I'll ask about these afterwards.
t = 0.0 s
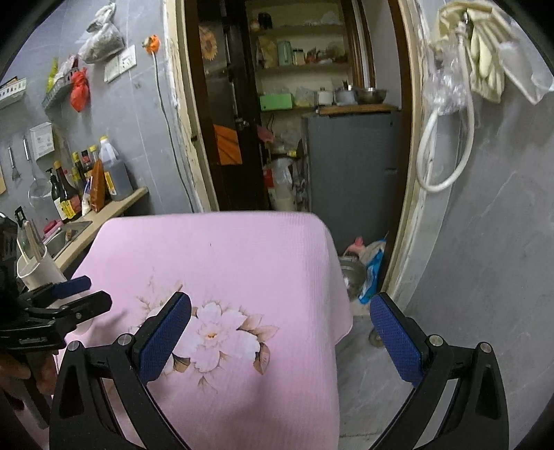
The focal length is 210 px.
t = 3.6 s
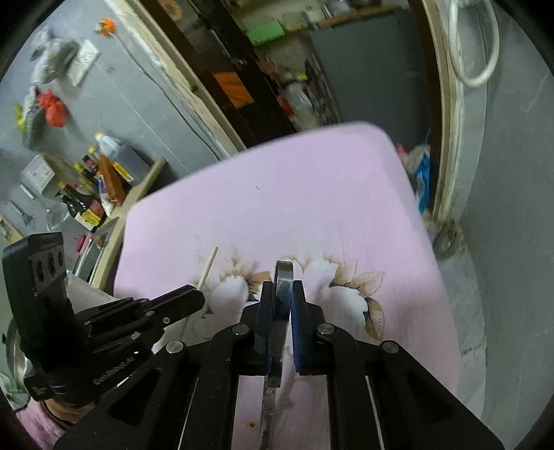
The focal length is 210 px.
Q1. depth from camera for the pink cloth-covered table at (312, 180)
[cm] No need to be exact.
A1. I'd estimate 23 cm.

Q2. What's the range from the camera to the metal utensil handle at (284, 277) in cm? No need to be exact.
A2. Around 10 cm.

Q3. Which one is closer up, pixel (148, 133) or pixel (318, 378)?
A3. The nearer one is pixel (318, 378).

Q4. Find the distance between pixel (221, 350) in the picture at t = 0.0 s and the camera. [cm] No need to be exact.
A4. Roughly 19 cm from the viewpoint.

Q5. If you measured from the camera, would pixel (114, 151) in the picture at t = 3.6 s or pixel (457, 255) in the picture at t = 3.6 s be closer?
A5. It's pixel (114, 151) in the picture at t = 3.6 s.

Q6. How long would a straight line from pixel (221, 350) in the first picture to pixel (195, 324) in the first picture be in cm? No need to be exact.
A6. I get 5 cm.

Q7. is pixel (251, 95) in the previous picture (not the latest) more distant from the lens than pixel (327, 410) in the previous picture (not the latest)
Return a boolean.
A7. True

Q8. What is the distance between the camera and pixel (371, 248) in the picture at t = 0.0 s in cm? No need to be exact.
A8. Somewhere near 103 cm.

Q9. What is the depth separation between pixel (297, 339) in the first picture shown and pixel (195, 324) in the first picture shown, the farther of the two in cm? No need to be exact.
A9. 3 cm behind.

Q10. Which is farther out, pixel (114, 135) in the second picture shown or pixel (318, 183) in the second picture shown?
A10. The more distant is pixel (114, 135) in the second picture shown.

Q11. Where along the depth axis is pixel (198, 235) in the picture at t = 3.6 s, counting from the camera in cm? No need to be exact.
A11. Roughly 28 cm from the viewpoint.

